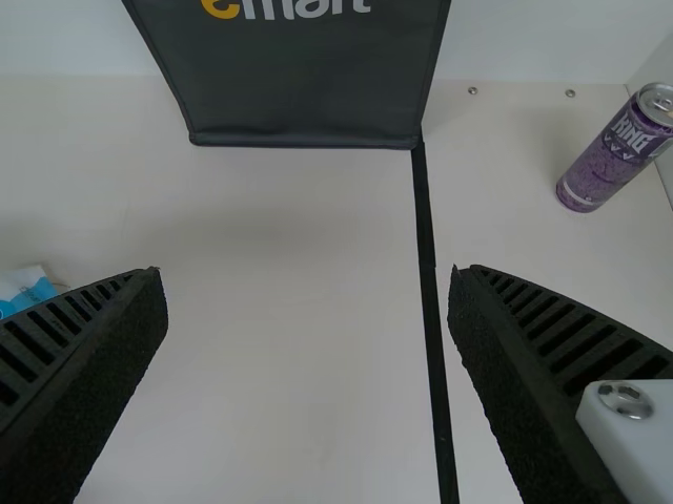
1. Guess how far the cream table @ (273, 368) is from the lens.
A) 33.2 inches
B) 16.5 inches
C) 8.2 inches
B
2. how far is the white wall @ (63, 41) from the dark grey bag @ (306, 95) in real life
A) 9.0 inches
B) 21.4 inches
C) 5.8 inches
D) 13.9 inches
D
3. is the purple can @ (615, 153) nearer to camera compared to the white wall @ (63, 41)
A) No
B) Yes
B
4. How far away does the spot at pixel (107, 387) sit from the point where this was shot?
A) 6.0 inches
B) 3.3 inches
B
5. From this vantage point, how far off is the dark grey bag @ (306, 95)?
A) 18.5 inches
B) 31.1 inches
A
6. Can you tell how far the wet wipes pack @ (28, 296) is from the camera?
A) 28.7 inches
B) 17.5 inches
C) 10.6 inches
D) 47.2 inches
B
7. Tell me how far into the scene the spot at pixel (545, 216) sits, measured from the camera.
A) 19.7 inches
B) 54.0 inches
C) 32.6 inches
A
